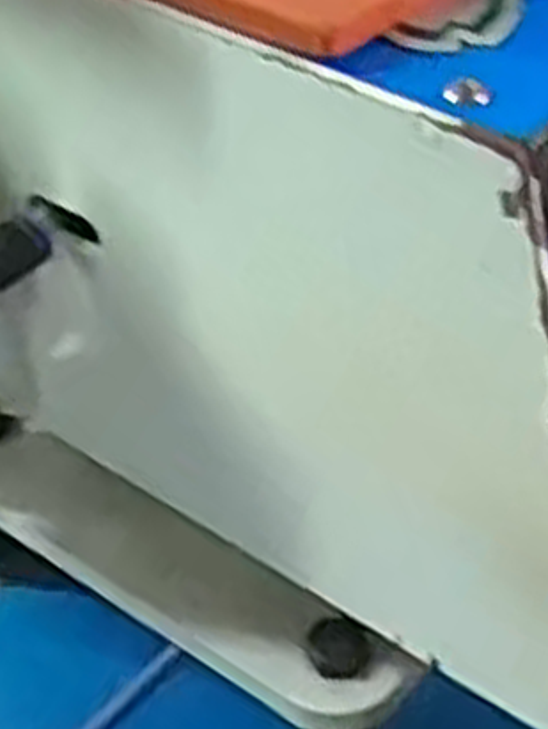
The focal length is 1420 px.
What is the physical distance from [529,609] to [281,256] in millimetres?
100

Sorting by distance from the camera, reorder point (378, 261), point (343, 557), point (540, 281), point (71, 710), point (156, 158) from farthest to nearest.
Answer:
point (71, 710), point (343, 557), point (156, 158), point (378, 261), point (540, 281)

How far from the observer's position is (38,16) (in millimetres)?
333

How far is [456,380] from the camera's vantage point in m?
0.306

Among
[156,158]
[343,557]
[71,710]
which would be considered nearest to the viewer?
[156,158]

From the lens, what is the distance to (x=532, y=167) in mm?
266

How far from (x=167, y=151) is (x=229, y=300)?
0.040 meters

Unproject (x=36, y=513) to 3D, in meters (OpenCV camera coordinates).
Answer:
(-0.073, 0.046, 0.450)

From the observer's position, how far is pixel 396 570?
35.8 cm

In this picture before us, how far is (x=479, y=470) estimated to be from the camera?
0.317 m

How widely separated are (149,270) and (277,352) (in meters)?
0.042

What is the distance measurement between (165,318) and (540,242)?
12.4 centimetres

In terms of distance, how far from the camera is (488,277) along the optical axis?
11.16 inches

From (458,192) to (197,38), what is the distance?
0.069 m

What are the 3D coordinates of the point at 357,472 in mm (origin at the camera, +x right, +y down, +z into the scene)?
(20, 26, 348)

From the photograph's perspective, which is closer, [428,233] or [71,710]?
[428,233]

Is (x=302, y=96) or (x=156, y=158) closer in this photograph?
(x=302, y=96)

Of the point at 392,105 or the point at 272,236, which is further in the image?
the point at 272,236

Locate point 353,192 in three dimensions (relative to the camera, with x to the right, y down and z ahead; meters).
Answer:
(0.017, -0.036, 0.295)

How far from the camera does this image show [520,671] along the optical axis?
346 millimetres

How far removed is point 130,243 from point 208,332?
30 millimetres

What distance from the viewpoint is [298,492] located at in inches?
14.54

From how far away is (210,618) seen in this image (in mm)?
415
